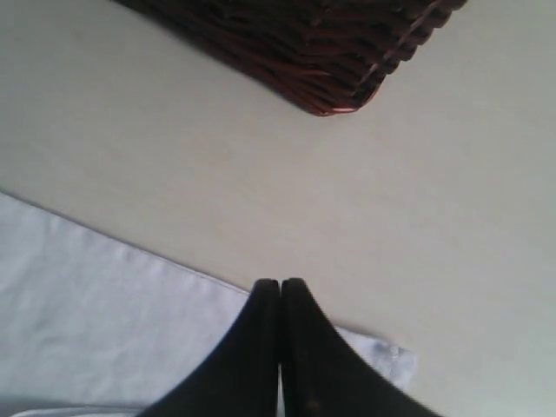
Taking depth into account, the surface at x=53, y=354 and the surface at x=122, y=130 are 12.8 centimeters apart.
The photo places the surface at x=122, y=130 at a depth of 25.7 centimeters.
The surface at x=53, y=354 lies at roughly 22.8 centimeters from the camera.
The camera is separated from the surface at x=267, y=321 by 9.1 centimeters.
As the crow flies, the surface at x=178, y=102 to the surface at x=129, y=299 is 12.1 centimeters.
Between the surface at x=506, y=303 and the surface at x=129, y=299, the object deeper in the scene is the surface at x=506, y=303.
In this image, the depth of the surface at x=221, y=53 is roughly 26.8 centimeters.
